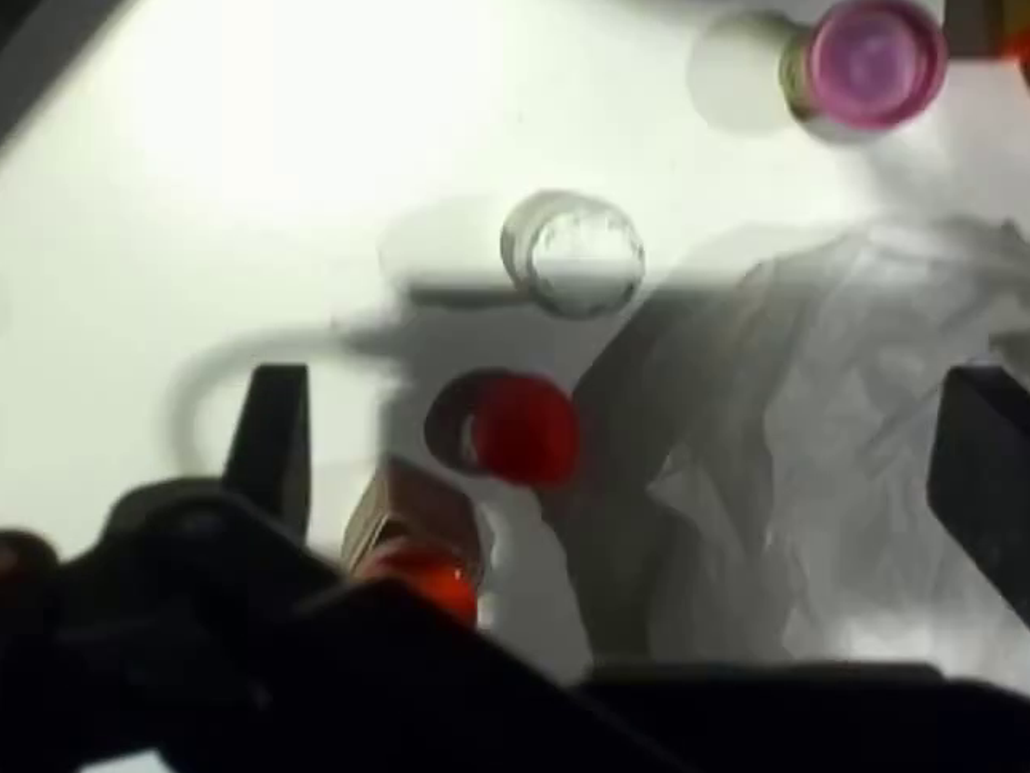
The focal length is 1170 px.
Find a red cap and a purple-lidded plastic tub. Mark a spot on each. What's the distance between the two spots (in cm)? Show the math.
Red cap: at (524, 419), depth ≈ 45.8 cm
Purple-lidded plastic tub: at (866, 67), depth ≈ 42.8 cm
Difference across the image ≈ 18.0 cm
Depth difference = 45.8 - 42.8 = 3.0 cm
Distance = sqrt(difference across the image^2 + depth difference^2) = sqrt(18.0^2 + 3.0^2) = 18.2 cm
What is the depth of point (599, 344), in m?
0.493
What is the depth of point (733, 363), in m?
0.493
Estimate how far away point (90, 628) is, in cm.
10.9
